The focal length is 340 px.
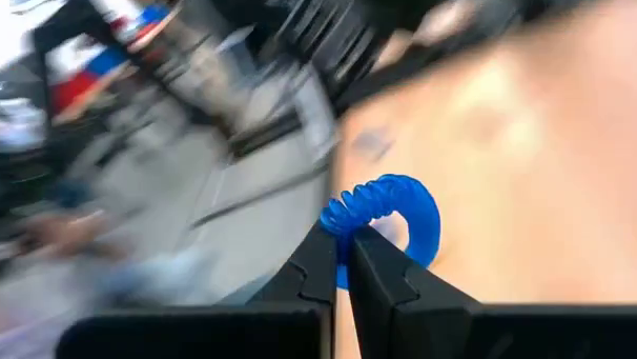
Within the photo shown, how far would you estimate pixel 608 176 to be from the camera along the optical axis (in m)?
0.314

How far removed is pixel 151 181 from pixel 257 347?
11.881 ft

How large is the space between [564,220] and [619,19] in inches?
11.97

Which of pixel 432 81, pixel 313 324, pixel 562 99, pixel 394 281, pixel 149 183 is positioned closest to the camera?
pixel 313 324

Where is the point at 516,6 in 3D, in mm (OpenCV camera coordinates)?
(305, -265, 526)

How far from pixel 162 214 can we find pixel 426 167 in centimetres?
271.1

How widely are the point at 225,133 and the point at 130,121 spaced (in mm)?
3023

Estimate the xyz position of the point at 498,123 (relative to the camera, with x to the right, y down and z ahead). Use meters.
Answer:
(0.223, -0.069, 0.426)

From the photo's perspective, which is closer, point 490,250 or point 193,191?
point 490,250

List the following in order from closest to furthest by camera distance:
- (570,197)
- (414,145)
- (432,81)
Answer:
(570,197), (414,145), (432,81)

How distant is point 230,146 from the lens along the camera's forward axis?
0.749 metres

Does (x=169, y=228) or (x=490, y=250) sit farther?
(x=169, y=228)

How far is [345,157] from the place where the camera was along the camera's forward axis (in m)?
0.559

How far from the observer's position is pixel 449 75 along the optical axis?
1.797ft

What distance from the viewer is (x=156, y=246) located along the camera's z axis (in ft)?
7.959

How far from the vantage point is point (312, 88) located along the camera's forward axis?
60.6 cm

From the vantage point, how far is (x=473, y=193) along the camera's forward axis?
1.249 feet

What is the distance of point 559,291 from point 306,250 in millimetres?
286

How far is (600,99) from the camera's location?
0.371 meters

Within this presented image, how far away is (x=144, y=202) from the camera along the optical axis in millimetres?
3140

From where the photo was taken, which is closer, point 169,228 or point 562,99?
point 562,99

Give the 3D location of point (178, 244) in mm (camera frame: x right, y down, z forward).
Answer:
(-931, 431, 2244)

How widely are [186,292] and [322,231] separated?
63.1 cm
